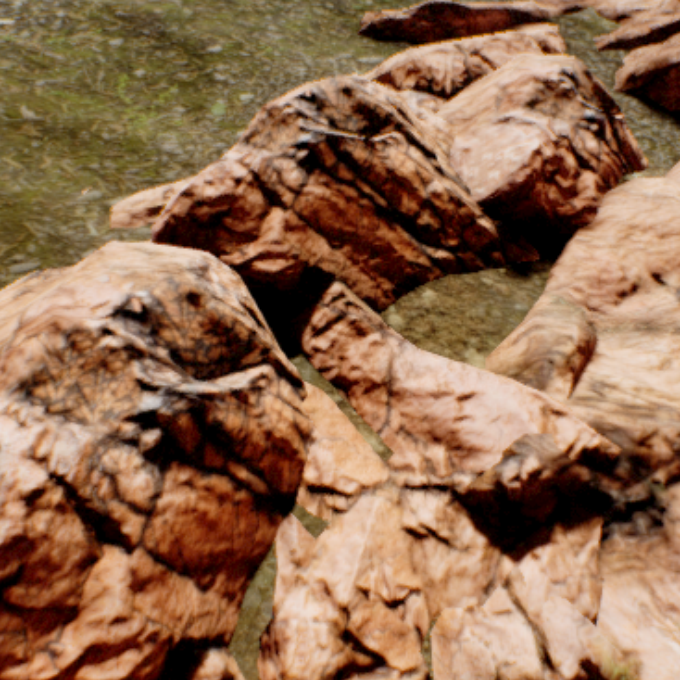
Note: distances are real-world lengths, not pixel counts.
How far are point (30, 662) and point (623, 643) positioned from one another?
16.4 m

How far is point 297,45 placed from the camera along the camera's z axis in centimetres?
4673

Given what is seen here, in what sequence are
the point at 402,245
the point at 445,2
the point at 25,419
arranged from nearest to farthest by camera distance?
1. the point at 25,419
2. the point at 402,245
3. the point at 445,2

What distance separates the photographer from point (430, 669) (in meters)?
18.2

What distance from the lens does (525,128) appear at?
1288 inches

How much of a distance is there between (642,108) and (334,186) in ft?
99.8

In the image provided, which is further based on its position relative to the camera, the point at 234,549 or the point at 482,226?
the point at 482,226

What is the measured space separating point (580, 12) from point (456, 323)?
44505 millimetres

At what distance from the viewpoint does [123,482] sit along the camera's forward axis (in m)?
17.0

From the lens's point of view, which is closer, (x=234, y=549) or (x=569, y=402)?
(x=234, y=549)

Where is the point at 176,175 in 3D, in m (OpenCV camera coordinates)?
(-9.27, -9.52, 34.44)

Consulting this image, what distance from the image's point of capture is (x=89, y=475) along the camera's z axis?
1666 centimetres

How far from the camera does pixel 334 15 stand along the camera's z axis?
51.8 m

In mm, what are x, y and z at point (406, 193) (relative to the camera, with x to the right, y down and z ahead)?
(3412, -7371, 29363)

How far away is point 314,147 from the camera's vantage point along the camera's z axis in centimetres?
2816

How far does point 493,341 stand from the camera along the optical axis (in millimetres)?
27205

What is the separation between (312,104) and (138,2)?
28.3 meters

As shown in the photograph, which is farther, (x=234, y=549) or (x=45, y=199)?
(x=45, y=199)

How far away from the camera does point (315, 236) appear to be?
2730cm

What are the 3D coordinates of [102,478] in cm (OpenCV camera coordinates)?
(-644, 378, 1682)

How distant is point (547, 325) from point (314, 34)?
36.1 metres

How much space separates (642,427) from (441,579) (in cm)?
924

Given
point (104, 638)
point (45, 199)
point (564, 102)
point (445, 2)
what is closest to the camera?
point (104, 638)
